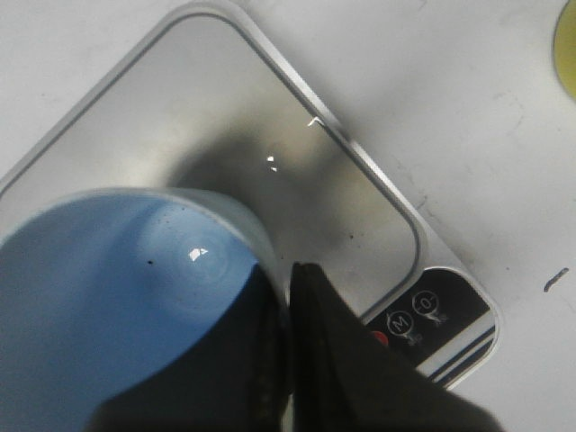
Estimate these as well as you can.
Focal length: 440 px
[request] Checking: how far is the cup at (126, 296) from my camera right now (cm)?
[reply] 16.5 centimeters
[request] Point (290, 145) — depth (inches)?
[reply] 6.7 inches
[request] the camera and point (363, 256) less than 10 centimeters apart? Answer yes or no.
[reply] no
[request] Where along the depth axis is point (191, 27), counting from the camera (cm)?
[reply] 16.7 centimeters
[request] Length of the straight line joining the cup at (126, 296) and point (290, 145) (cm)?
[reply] 8.4 centimeters
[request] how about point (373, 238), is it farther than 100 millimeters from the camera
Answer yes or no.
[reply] yes
